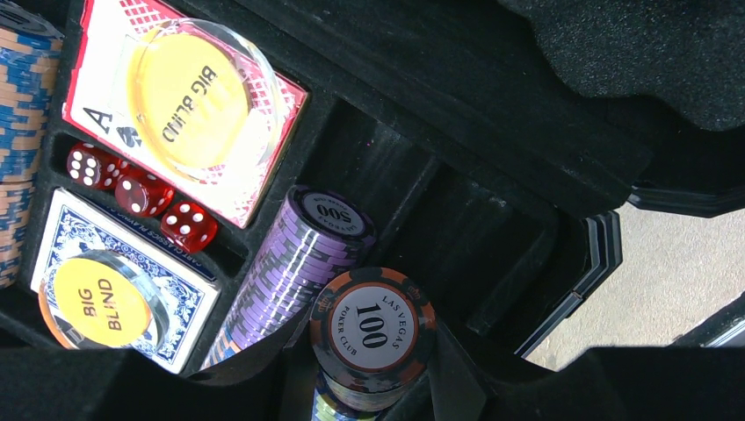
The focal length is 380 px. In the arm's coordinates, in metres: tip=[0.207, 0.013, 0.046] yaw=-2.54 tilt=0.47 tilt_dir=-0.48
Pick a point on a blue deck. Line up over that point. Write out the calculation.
Blue deck: at (83, 230)
Going straight down, the gripper lands at: (373, 309)
Offset right in the picture: about -0.145 m
Offset up in the picture: about 0.016 m
Picture right, in the arm's axes = (cos(yaw), sin(yaw)) = (cos(-2.54), sin(-2.54)) = (-0.824, -0.566)
Picture up, in the arm's axes = (-sin(yaw), cos(yaw)) = (0.566, -0.824)
Move = offset right * picture right + offset up * picture up = -0.145 * (-0.824, -0.566) + 0.016 * (0.566, -0.824) = (0.129, 0.069) m
Target = tip + move = (0.207, 0.013) + (0.129, 0.069) = (0.336, 0.082) m
Length of the move = sqrt(0.129^2 + 0.069^2) = 0.146 m
Lined up before the move (within 0.02 m)? 0.146 >= 0.02, so no
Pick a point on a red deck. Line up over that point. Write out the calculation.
Red deck: at (91, 71)
Going straight down, the gripper lands at: (373, 309)
Offset right in the picture: about -0.118 m
Offset up in the picture: about 0.087 m
Picture right, in the arm's axes = (cos(yaw), sin(yaw)) = (cos(-2.54), sin(-2.54)) = (-0.824, -0.566)
Picture up, in the arm's axes = (-sin(yaw), cos(yaw)) = (0.566, -0.824)
Move = offset right * picture right + offset up * picture up = -0.118 * (-0.824, -0.566) + 0.087 * (0.566, -0.824) = (0.146, -0.005) m
Target = tip + move = (0.207, 0.013) + (0.146, -0.005) = (0.353, 0.008) m
Length of the move = sqrt(0.146^2 + (-0.005)^2) = 0.146 m
Lined up before the move (within 0.02 m)? 0.146 >= 0.02, so no
